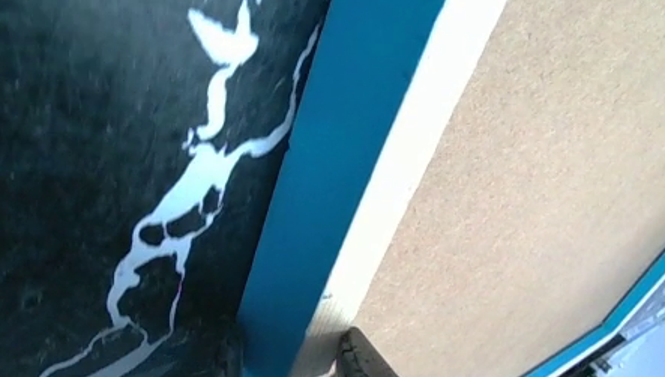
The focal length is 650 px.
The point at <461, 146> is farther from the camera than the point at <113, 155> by 2.2 inches.
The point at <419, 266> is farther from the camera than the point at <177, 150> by 3.0 inches.
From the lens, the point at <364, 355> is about 4.6 inches away.
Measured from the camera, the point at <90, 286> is 4.2 inches away.
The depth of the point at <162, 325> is 5.1 inches.
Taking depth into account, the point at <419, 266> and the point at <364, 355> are 2.5 inches apart.
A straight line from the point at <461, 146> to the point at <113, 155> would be 3.3 inches long.
